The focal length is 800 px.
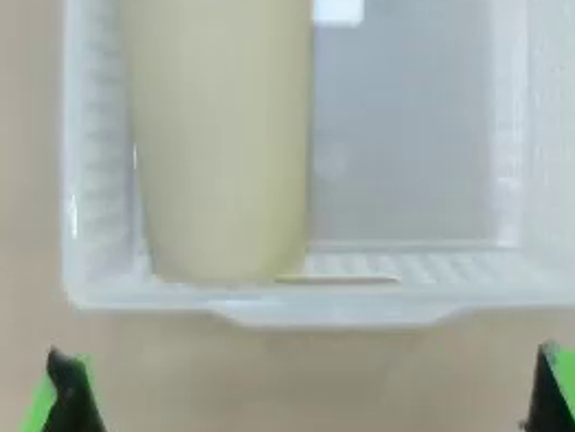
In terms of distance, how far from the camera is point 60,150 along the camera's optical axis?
1.228ft

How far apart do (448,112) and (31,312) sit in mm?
224

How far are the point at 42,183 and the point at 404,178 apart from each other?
17.4cm

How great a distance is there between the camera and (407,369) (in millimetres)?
374

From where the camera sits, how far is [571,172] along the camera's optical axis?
14.46 inches

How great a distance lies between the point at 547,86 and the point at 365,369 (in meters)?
0.164

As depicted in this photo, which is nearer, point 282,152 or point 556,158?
point 282,152

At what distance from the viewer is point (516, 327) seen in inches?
14.72

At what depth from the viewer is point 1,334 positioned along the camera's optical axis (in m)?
0.374

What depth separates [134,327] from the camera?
14.73 inches

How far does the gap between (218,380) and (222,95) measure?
0.484 feet

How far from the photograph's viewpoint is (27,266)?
0.374 meters

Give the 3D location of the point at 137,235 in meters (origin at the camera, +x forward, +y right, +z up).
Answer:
(0.347, -0.066, -0.009)

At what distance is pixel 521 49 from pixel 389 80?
68 millimetres

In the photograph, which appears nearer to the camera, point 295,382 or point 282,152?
point 282,152

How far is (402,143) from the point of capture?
14.69 inches

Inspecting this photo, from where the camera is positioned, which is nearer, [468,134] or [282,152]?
[282,152]

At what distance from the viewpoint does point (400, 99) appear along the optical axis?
0.373 meters

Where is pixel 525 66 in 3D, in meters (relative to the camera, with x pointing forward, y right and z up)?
(0.373, 0.116, 0.072)

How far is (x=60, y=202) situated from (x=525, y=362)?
0.238m

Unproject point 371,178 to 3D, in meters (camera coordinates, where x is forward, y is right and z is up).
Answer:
(0.373, 0.040, 0.017)
